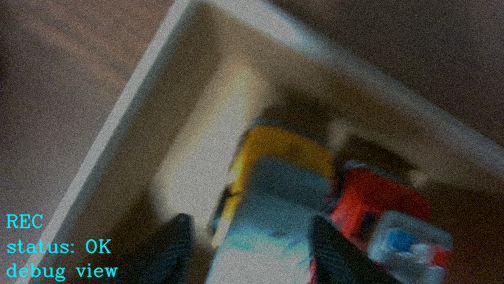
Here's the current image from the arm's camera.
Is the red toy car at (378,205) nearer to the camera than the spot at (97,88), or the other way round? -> That would be the red toy car at (378,205).
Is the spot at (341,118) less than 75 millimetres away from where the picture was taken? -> no
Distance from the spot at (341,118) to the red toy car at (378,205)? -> Around 63 millimetres.
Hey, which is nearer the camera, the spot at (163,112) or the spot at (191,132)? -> It looks like the spot at (163,112) is nearer.
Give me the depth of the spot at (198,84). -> It's 171 millimetres away.
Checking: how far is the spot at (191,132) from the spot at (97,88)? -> About 77 millimetres apart.
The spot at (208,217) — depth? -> I'd say 196 millimetres.
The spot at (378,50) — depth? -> Estimated at 194 millimetres.
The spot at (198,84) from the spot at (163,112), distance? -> Roughly 44 millimetres.
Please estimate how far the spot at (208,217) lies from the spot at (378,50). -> 182 millimetres
